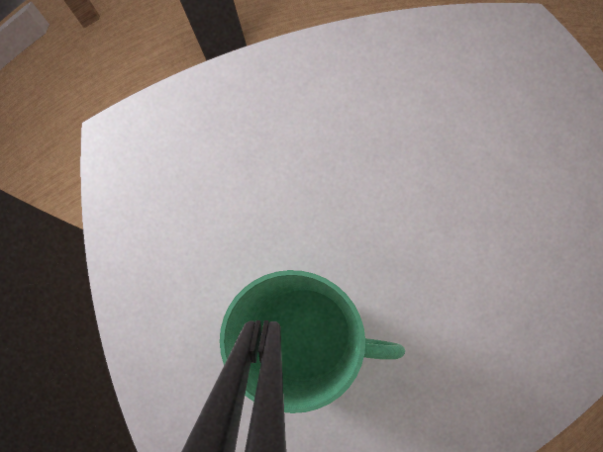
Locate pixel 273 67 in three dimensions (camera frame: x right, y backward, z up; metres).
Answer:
(-0.037, -0.388, 0.213)

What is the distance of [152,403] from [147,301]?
0.373 feet

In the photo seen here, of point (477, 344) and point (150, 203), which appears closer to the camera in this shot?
point (477, 344)

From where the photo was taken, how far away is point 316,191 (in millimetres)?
330

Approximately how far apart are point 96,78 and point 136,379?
1741mm

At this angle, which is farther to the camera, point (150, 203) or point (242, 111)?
point (242, 111)

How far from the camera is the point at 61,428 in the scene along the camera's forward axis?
367 millimetres

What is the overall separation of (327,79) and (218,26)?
107.8cm

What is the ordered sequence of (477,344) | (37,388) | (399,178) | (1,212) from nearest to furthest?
(477,344) → (399,178) → (37,388) → (1,212)

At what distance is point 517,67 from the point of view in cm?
36.8

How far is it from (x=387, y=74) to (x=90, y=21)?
235.6cm

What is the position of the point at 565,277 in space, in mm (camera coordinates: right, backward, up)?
(311, -277, -60)

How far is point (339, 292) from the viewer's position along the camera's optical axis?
0.189m

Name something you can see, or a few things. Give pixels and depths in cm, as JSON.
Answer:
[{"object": "mug", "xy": [305, 336], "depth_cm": 28.5}]

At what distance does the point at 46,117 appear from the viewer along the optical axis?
133.2cm

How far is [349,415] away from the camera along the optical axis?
262mm

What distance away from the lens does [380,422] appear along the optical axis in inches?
10.14

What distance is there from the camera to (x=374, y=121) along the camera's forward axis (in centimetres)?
35.1
